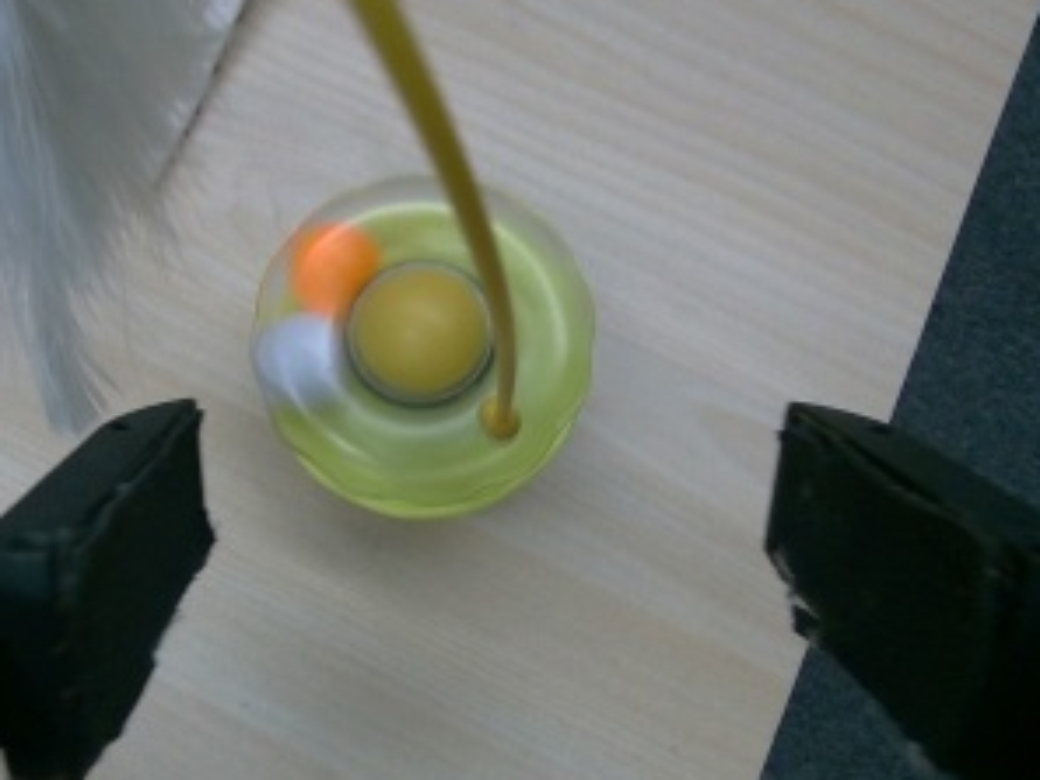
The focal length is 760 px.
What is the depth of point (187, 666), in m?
0.222
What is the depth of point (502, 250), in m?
0.193
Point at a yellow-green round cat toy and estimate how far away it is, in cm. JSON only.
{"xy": [432, 348], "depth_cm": 17.9}
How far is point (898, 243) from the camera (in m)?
0.260
